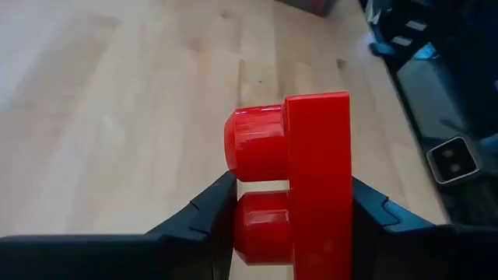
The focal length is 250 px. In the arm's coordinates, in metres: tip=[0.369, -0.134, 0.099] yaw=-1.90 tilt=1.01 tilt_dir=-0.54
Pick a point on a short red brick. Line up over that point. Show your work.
Short red brick: at (299, 187)
Spot straight below the gripper: (274, 186)
Error right in the image ≈ -0.007 m (measured in the arm's xy plane; from this camera angle, the point appears right of the landing spot)
Error up in the image ≈ -0.016 m
Image right, in the arm's axes = (cos(yaw), sin(yaw)) = (cos(-1.90), sin(-1.90)) = (-0.323, -0.946)
Image up, in the arm's axes = (-sin(yaw), cos(yaw)) = (0.946, -0.323)
Move = error right × image right + error up × image up = -0.007 × (-0.323, -0.946) + (-0.016) × (0.946, -0.323) = (-0.013, 0.012) m
Goal = tip + move = (0.369, -0.134) + (-0.013, 0.012) = (0.356, -0.122) m
Distance to move = √((-0.013)² + 0.012²) = 0.018 m
Lined up already (within 0.02 m)? 0.018 < 0.02, so yes
